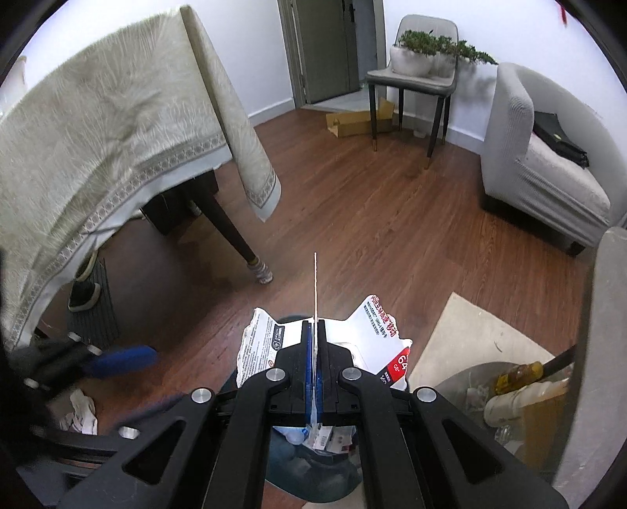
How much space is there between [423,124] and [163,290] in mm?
1689

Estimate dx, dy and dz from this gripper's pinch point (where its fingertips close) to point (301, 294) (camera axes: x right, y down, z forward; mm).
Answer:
(-34, 52, 562)

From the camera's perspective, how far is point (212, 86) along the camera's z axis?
26.0 centimetres

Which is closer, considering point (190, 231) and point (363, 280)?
point (363, 280)

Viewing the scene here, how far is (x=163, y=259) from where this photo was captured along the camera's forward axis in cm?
85.7

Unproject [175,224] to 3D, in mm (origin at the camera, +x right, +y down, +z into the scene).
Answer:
(-624, -178, 956)

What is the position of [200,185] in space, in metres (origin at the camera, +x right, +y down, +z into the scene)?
(-0.237, -0.166, 0.450)

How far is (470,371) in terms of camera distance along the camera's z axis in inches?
14.68

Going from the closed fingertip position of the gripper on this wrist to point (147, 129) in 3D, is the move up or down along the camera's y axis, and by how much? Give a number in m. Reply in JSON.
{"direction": "up", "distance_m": 0.224}

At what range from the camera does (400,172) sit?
3.362 feet

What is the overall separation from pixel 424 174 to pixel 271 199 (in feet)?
2.901

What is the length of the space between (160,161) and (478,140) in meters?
1.584

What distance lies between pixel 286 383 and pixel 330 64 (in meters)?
2.544

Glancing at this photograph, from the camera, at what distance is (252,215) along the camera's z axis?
0.940m

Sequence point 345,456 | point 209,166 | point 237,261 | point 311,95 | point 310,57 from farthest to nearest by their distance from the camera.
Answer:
point 311,95 → point 310,57 → point 237,261 → point 345,456 → point 209,166

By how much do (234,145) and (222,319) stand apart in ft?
1.650

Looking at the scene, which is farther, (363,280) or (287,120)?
(287,120)

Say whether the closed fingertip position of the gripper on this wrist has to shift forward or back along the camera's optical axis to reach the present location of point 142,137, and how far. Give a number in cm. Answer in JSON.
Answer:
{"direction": "forward", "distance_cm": 11.0}

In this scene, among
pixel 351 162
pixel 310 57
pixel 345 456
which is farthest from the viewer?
pixel 310 57

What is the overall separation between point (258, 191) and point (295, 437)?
20.03 inches

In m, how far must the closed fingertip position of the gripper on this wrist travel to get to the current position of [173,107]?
0.337

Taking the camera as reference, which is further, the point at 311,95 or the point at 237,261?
the point at 311,95

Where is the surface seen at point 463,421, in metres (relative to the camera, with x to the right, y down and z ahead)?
(0.045, 0.047, 0.050)

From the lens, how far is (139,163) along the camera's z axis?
0.857 ft

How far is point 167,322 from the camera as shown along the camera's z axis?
0.676m

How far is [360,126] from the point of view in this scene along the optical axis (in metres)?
1.269

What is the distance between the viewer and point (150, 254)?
2.921 ft
